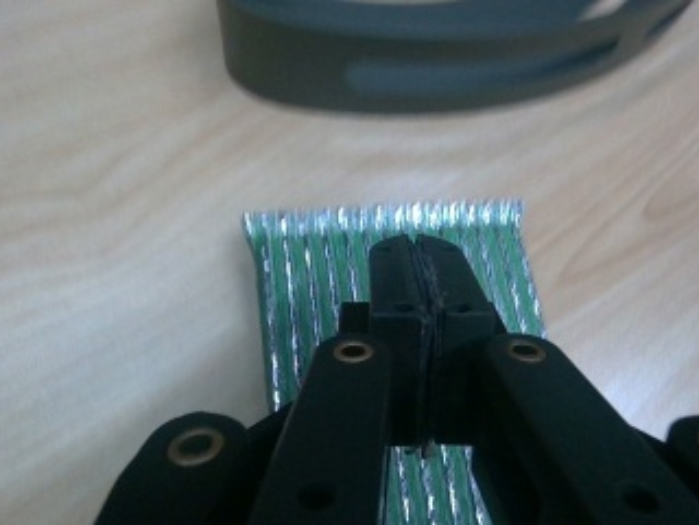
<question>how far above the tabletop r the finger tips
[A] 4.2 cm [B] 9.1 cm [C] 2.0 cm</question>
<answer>[A] 4.2 cm</answer>
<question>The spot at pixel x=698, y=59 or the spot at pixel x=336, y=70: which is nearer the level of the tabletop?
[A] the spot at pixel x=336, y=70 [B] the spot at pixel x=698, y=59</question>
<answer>[B] the spot at pixel x=698, y=59</answer>
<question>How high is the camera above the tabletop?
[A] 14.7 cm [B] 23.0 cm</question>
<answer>[A] 14.7 cm</answer>
